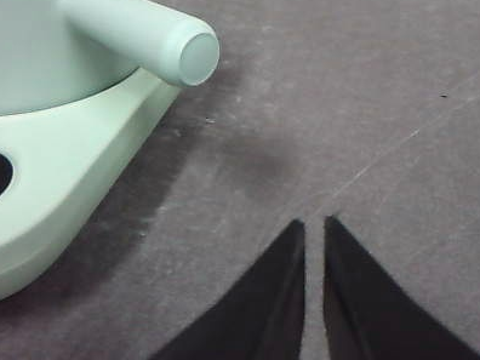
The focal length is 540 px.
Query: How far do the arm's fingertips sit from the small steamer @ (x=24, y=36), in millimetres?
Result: roughly 211 millimetres
